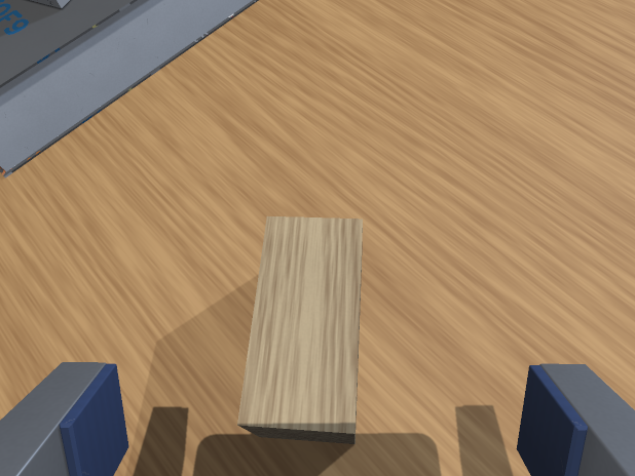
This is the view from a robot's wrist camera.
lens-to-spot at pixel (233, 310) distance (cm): 17.2
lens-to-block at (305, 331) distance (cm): 13.3
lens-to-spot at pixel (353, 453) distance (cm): 14.7
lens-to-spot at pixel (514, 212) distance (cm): 18.2
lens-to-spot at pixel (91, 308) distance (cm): 17.6
